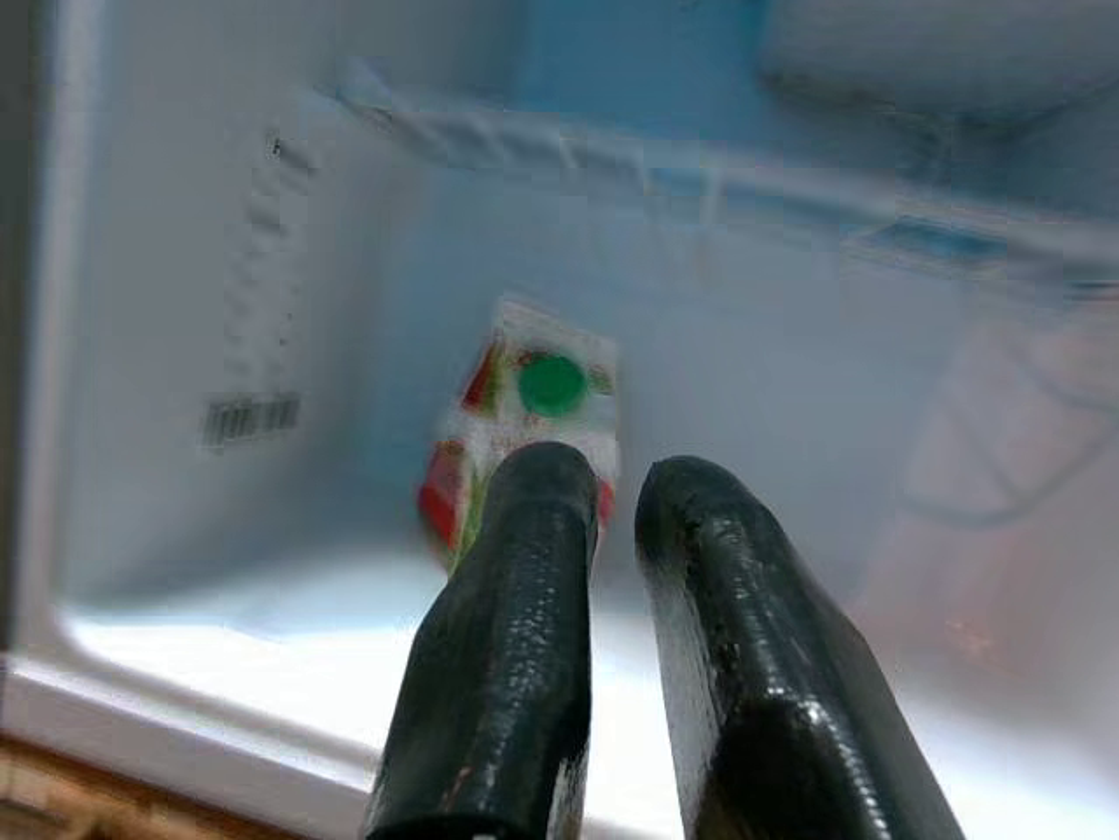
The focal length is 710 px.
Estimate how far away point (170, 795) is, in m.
0.213
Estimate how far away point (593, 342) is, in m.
0.331
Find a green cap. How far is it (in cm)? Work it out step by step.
Position in the image: (553, 384)
Edge pixels: (520, 386), (586, 386)
Size in pixels = 586 - 520 = 66 px
True size: about 3.0 cm
Depth = focal length * true size / size in pixels = 710 * 3.0 / 66 = 32.3 cm
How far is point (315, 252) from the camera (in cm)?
30.1
